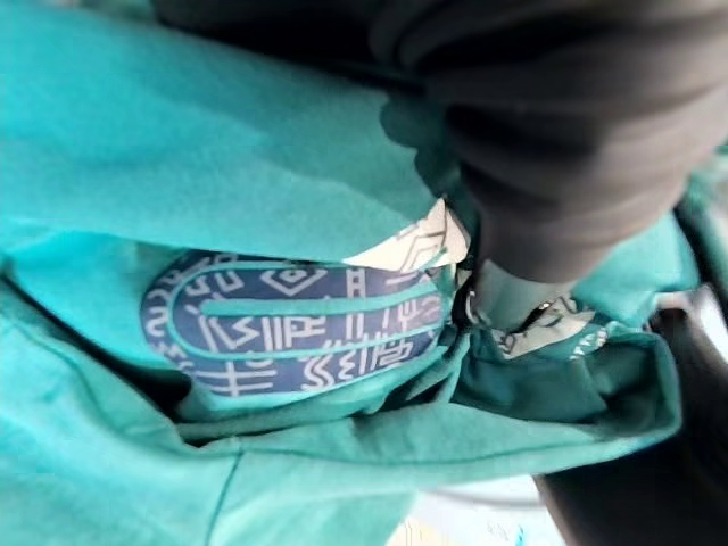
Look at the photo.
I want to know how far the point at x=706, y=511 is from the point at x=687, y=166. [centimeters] 17.6 centimeters
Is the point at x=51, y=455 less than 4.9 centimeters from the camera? No
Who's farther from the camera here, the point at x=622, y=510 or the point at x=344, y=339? The point at x=622, y=510
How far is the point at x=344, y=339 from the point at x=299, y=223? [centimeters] 2.8 centimeters
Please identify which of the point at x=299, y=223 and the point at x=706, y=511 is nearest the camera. The point at x=299, y=223
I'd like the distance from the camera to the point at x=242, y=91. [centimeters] 7.6 centimeters
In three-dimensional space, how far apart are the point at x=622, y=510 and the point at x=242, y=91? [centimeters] 22.3 centimeters
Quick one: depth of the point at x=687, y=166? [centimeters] 6.8 centimeters
